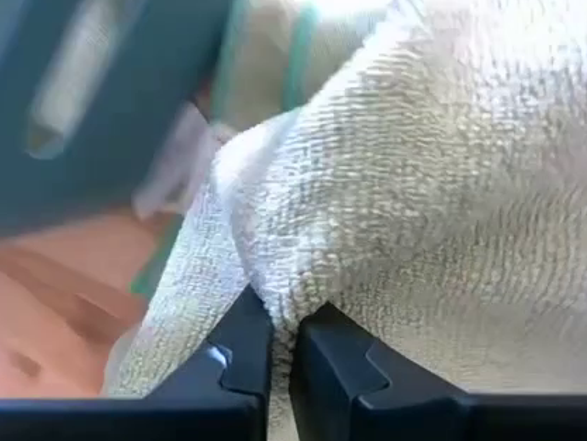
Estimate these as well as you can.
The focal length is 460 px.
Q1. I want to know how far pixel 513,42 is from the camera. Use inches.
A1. 3.8 in, roughly.

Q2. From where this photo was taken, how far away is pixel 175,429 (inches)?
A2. Depth: 1.3 in.

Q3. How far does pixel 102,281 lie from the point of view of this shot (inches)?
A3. I'd estimate 8.6 in.

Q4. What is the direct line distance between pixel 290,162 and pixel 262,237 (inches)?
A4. 0.7 in or so.

